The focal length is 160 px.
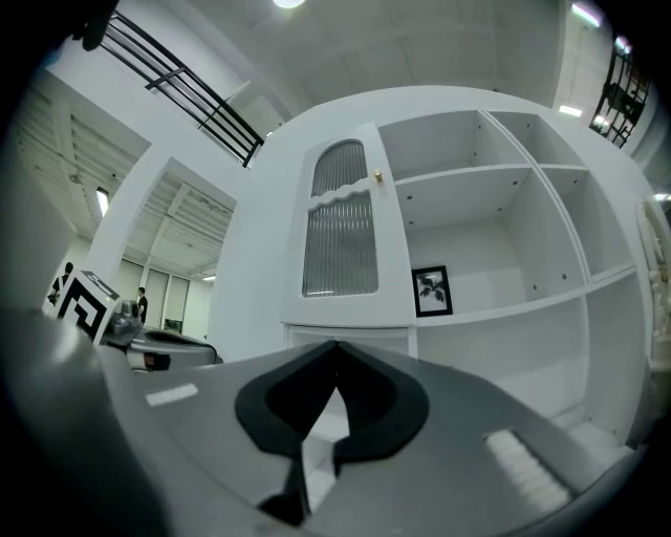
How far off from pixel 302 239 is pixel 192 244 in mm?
3548

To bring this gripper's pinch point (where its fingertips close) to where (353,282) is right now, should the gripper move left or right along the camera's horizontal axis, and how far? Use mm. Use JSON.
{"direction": "right", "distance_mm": 39}

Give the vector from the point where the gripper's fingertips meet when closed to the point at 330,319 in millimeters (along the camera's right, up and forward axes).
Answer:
(-7, -53, 190)

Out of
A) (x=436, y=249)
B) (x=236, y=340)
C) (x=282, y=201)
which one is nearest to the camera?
(x=436, y=249)

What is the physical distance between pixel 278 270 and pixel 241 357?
53.5 centimetres

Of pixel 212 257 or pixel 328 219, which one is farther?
pixel 212 257

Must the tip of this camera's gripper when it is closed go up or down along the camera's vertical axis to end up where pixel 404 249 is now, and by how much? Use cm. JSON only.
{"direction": "up", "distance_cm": 8.2}

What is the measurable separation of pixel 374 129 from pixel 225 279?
125.4cm

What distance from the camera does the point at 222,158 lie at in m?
1.194

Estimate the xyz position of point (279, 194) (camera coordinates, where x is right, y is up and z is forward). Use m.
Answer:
(-0.405, 0.488, 1.006)

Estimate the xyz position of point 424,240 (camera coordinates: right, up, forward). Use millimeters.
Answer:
(296, 83, 500)

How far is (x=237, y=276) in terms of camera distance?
95.0 cm

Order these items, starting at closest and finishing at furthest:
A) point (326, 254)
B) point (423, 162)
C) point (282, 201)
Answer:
1. point (326, 254)
2. point (423, 162)
3. point (282, 201)

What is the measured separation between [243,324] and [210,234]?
2.343 metres

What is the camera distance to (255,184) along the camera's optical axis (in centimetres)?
131.0

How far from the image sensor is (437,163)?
1.802 ft

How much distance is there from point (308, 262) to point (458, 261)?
1.505 ft

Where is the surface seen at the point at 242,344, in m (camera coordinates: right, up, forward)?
(-0.523, -0.439, 0.739)

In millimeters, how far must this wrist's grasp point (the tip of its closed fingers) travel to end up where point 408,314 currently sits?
179

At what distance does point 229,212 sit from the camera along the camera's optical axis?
183.2cm

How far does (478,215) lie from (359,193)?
1.374 ft

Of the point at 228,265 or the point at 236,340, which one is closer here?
the point at 236,340

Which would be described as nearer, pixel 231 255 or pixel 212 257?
pixel 231 255

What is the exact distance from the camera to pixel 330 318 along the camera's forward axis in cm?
29.7

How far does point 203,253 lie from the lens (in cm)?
286.7

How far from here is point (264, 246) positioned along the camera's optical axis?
888 mm

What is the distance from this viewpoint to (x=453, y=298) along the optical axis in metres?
0.410
